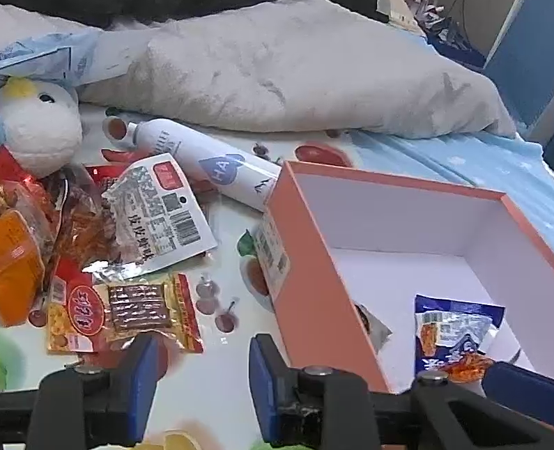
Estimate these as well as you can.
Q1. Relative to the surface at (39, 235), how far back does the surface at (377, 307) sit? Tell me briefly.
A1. My estimate is 154 millimeters.

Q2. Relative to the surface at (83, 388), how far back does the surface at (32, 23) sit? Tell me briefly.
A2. My estimate is 565 millimeters.

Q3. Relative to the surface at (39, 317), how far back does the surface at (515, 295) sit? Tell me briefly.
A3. My estimate is 212 millimeters.

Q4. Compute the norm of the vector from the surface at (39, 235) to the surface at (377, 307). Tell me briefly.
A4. My estimate is 374 millimeters.

